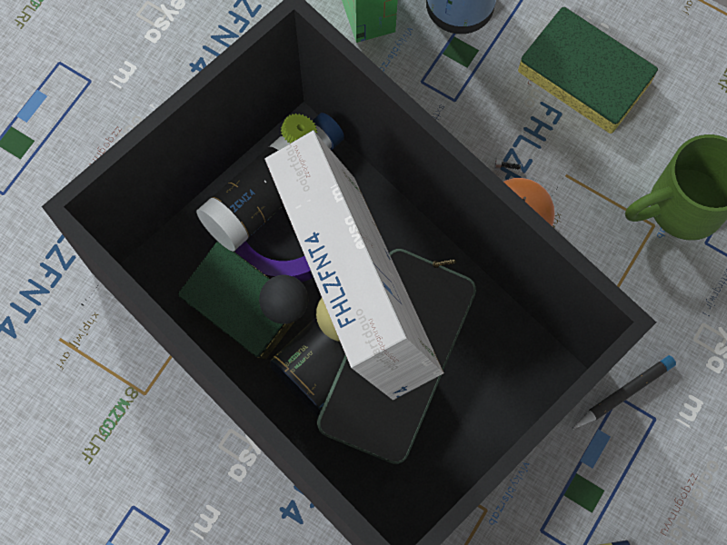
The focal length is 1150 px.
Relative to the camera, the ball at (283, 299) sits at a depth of 91.4 centimetres.
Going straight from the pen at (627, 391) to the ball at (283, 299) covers 30.5 centimetres.
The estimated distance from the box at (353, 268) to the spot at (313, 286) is 23.3 centimetres.
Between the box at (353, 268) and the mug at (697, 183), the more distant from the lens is the mug.
